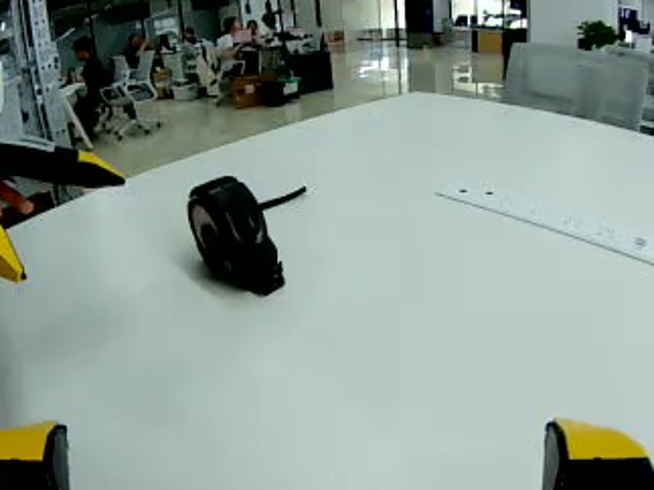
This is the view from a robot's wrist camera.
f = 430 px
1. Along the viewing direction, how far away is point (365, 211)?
The camera's distance to point (365, 211) comes out to 49.4 cm.
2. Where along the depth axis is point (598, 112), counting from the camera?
The camera's distance to point (598, 112) comes out to 95.3 cm.
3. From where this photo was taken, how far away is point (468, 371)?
The image puts point (468, 371) at a depth of 27.2 cm.
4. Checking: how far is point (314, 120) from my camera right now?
By my estimate, point (314, 120) is 90.0 cm from the camera.
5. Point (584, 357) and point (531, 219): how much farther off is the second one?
The offset in depth of point (531, 219) relative to point (584, 357) is 18.4 cm.
